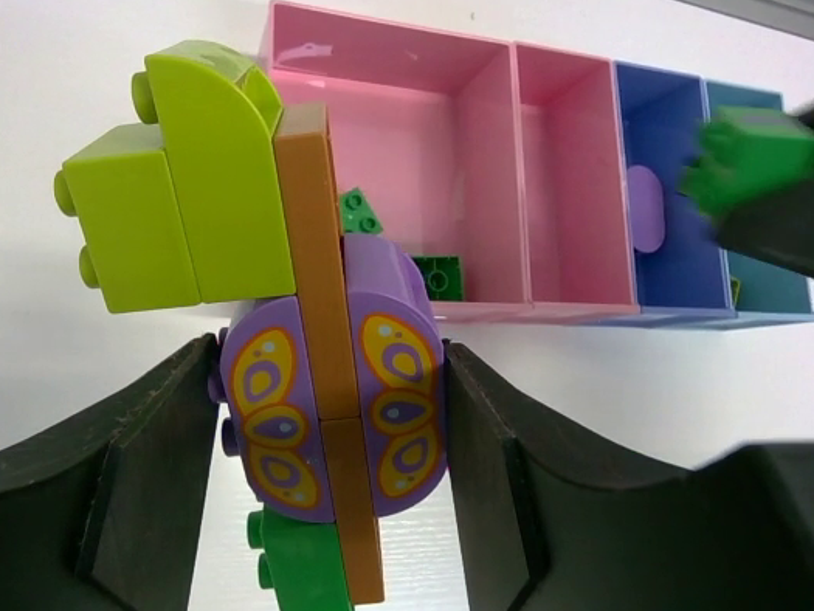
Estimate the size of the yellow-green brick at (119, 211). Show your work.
Physical size ≈ 3.5 cm
Endpoints: (101, 137), (143, 309)
Size in the image = √((143 - 101)² + (309 - 137)²) = 177 px
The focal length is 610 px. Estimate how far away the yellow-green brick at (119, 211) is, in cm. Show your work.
Depth = focal length × physical size / size in the image = 610 × 3.5 / 177 = 12.1 cm
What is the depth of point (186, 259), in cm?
11.7
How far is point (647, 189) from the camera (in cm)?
42.9
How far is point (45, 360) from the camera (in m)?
0.326
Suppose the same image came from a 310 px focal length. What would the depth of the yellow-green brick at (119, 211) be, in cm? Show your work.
Depth = focal length × physical size / size in the image = 310 × 3.5 / 177 = 6.1 cm
